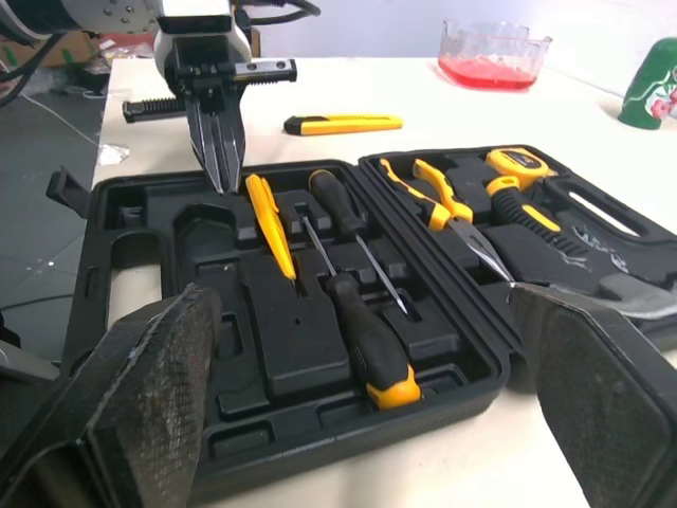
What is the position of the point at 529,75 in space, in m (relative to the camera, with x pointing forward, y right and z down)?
(0.722, 0.328, -0.299)

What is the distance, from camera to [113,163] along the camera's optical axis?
1.230 feet

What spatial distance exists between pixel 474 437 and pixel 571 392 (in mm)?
149

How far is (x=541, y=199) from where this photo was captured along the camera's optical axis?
365 mm

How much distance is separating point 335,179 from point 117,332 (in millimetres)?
270

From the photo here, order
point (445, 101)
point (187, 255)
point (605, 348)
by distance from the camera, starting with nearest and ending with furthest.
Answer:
point (605, 348)
point (187, 255)
point (445, 101)

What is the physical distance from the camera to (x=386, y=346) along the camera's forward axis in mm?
203

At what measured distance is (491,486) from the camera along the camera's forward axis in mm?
189

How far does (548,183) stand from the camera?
0.37m

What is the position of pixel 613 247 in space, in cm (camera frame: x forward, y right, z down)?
(31.5, 20.7, -0.3)

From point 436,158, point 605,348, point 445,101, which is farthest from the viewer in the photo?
point 445,101

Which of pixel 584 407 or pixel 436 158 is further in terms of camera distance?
pixel 436 158

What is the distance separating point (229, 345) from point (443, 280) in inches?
4.93

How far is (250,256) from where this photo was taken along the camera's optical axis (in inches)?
10.16

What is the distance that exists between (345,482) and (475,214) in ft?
0.72

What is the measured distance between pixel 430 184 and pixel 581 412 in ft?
0.99

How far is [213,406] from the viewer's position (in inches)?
7.40

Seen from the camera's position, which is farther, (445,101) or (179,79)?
(445,101)

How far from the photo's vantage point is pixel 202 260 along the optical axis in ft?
0.88

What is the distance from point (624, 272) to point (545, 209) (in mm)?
72

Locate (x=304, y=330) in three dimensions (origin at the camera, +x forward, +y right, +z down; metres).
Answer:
(0.216, -0.017, 0.041)

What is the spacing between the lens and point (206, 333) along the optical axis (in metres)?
0.09
